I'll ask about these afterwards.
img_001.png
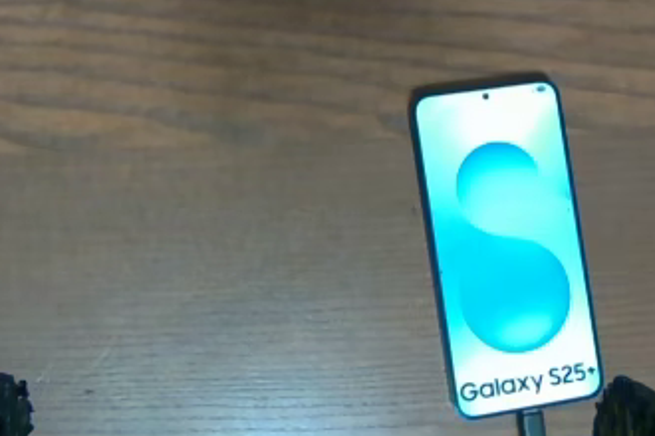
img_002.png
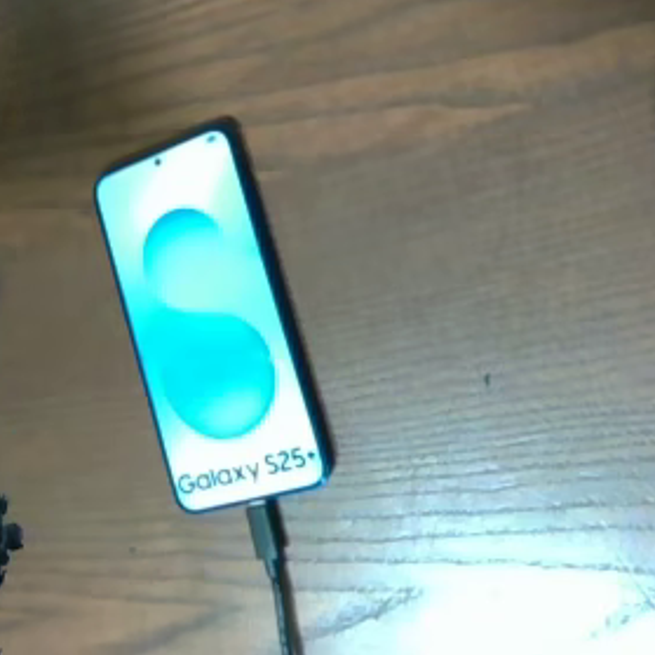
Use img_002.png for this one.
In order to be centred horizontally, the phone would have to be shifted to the right.
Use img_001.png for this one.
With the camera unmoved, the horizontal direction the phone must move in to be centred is left.
